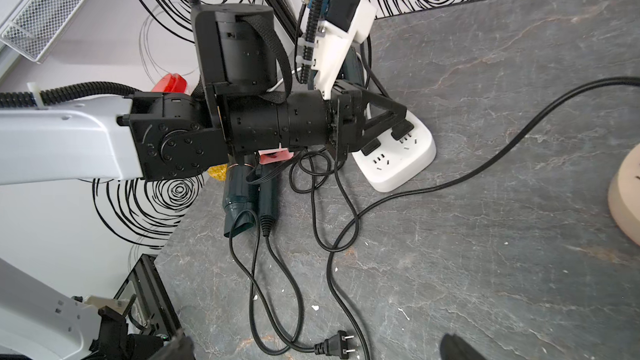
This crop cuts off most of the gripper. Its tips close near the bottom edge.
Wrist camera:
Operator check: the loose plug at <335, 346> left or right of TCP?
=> Right
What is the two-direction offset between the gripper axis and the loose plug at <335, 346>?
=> 0.019 m right, 0.180 m down
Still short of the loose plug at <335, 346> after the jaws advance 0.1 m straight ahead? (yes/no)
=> Yes
